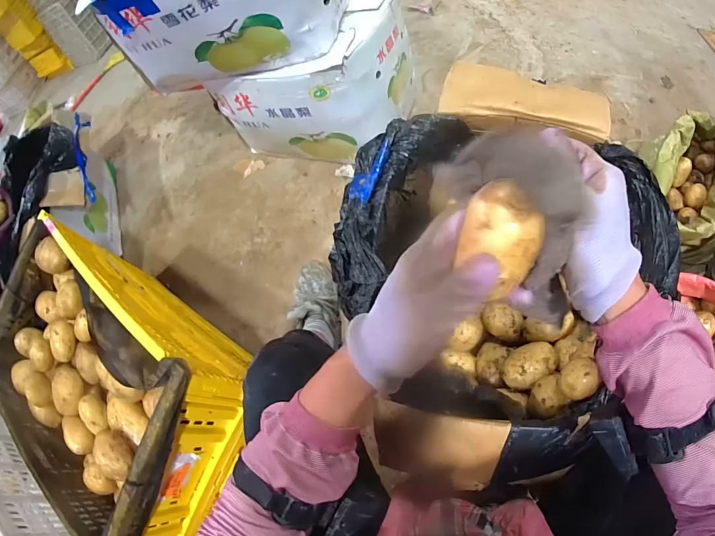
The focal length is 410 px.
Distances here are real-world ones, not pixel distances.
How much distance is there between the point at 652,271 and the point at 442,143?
36.9cm

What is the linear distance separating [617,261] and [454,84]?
483 millimetres

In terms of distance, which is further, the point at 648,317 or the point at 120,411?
the point at 120,411

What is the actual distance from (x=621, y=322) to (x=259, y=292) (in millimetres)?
850

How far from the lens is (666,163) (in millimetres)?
562

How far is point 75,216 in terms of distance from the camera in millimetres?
968

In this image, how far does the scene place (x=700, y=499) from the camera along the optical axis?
184 mm

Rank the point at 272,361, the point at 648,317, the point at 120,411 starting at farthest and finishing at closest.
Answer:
the point at 120,411 → the point at 272,361 → the point at 648,317

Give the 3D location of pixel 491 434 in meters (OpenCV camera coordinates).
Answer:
(0.145, 0.190, 0.413)

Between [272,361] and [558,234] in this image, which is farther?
[272,361]

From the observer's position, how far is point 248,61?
0.70 meters

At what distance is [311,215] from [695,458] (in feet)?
3.09

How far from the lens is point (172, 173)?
1.21 m

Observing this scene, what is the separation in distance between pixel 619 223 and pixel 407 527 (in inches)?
16.94

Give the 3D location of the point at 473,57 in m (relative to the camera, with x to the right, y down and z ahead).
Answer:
(0.334, -0.647, 1.081)

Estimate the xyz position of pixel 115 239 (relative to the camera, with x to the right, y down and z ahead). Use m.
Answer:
(-0.785, -0.083, 1.132)

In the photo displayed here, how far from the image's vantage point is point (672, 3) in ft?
3.49

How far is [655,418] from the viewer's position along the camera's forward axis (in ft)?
0.72

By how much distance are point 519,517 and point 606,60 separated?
4.209 feet

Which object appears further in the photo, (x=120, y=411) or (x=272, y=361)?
(x=120, y=411)

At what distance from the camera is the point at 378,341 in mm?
271

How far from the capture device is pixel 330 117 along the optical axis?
809 millimetres

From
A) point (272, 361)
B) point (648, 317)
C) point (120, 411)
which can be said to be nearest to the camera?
point (648, 317)
